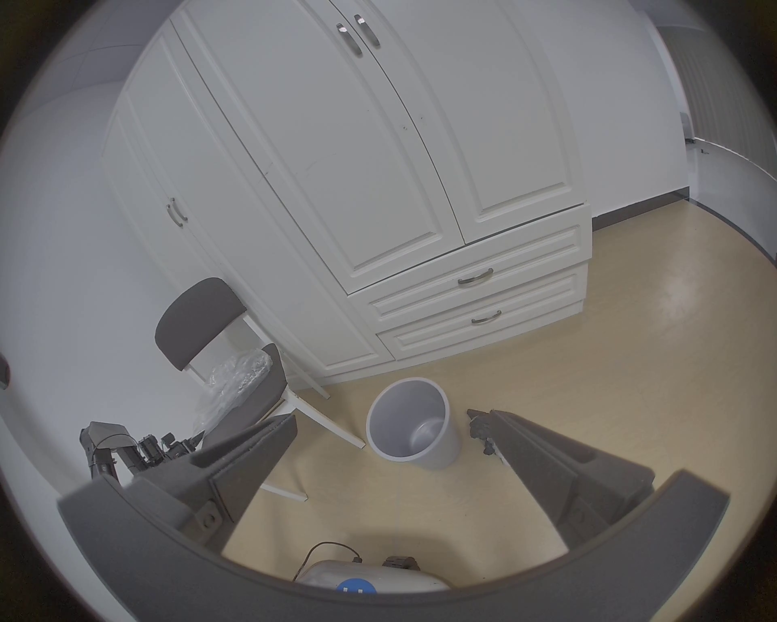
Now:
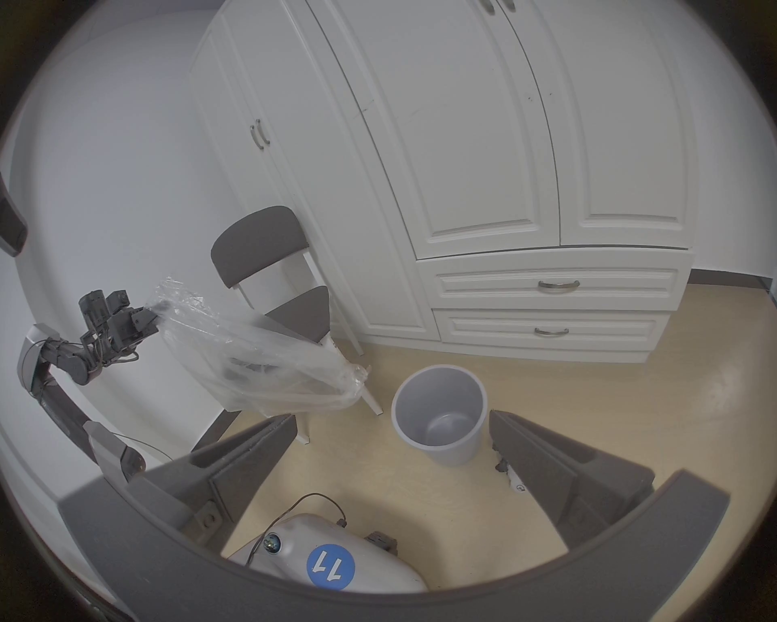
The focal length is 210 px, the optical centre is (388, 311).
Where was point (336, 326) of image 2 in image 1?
[295, 378]
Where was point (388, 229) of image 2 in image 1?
[314, 275]
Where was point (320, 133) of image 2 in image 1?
[232, 202]
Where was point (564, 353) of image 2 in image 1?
[506, 331]
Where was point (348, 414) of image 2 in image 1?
[334, 457]
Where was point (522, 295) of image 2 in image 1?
[448, 296]
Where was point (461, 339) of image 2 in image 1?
[412, 352]
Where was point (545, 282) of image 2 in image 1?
[463, 279]
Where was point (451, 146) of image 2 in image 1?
[348, 189]
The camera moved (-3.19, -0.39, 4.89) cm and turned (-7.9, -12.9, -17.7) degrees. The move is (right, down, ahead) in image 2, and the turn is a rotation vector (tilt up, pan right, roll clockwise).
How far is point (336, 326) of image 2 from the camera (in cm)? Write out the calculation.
In image 1: (295, 378)
Lens distortion: small
Corrected for the turn = (295, 378) rotated by (7.9, 12.9, 17.7) degrees = (338, 323)
Disparity in y = 323 - 326 = -3 px, too small to triangulate
Depth by eye ≈ 112.1 cm
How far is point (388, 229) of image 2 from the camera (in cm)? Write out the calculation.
In image 1: (314, 275)
Lens distortion: small
Corrected for the turn = (314, 275) rotated by (7.9, 12.9, 17.7) degrees = (380, 233)
Disparity in x = 380 - 388 = -8 px, too small to triangulate
Depth by eye ≈ 60.7 cm
